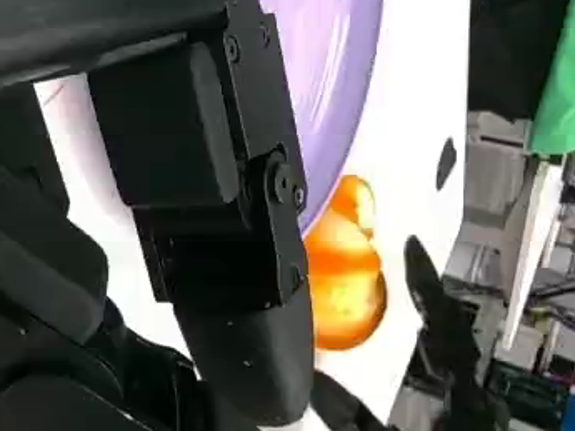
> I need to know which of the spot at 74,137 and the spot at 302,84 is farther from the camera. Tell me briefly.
My answer is the spot at 302,84.
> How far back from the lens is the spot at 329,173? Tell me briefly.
The camera is 29.6cm from the spot at 329,173.
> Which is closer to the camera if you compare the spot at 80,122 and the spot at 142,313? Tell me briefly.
The spot at 80,122 is closest.
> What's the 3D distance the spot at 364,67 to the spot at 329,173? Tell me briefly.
roughly 5.2cm
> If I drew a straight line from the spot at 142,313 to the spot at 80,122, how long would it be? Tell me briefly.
Roughly 9.2cm in a straight line.
